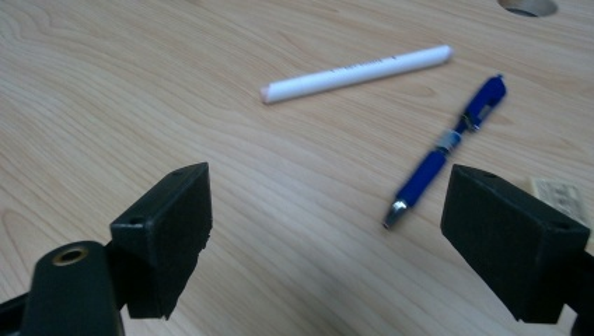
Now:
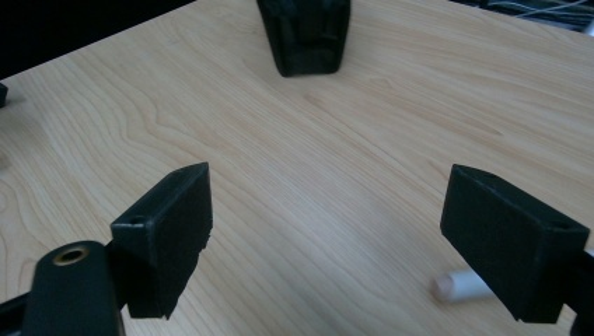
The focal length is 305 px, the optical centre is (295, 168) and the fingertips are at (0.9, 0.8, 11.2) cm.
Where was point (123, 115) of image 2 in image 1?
[16, 22]
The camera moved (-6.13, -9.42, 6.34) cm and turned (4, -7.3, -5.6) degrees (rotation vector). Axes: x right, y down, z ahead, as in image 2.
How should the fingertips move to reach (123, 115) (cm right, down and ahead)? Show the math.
Match in image 1: (16, 22)
Lens distortion: small
Corrected for the turn = (16, 22) rotated by (-4, 7.3, 5.6) degrees = (99, 38)
Parallax in y = 38 − 115 = -77 px
Pixels from centre = 38 − 168 = -130 px
Depth = (focal length × move down − pixels from centre × move ahead) ÷ parallax = (305 × (-9.42) − (-130) × 6.34) ÷ (-77) = (-2873.1 − (-824.2)) ÷ (-77) = -2048.9 ÷ (-77) = 26.6 cm
Right of the camera = (x − centre x) × depth ÷ focal length = (123 − 295) × 26.6 ÷ 305 = -15.0 cm
Down from the camera = (y − centre y) × depth ÷ focal length = (115 − 168) × 26.6 ÷ 305 = -4.6 cm
Offset = (right, down, depth) − fingertips = (-15.0, -4.6, 26.6) − (0.9, 0.8, 11.2) = (-15.9, -5.4, 15.4) cm
Is that point where the fingertips would close? no
